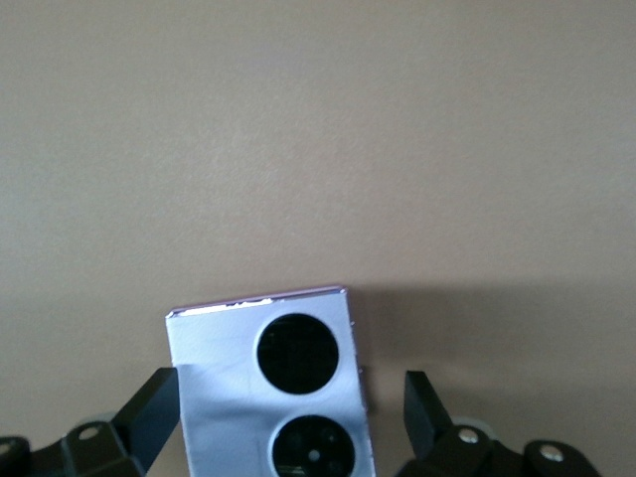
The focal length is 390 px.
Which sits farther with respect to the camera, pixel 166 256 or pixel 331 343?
pixel 166 256

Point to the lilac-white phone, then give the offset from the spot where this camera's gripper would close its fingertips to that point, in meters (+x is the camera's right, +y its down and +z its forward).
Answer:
[273, 388], offset (-0.007, -0.003, -0.017)

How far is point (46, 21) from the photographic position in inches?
7.02

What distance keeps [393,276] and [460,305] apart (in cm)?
3.1

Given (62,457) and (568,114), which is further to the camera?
(568,114)

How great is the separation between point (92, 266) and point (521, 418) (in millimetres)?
200

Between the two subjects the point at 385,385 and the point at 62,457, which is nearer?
the point at 62,457

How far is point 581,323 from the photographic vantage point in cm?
16.0

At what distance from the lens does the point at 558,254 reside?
16.1 cm

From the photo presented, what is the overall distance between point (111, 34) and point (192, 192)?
83mm

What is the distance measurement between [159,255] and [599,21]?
21.5 cm

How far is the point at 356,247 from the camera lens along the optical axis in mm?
167

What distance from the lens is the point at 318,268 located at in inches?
6.62

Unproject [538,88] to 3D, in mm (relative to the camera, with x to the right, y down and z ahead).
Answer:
(93, -65, 163)

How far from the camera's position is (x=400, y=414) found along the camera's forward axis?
0.165 meters

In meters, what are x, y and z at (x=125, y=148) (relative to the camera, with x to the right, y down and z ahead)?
(-0.089, -0.042, 0.175)

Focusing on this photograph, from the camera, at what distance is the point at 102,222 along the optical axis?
175 millimetres

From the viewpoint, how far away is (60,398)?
0.175 meters
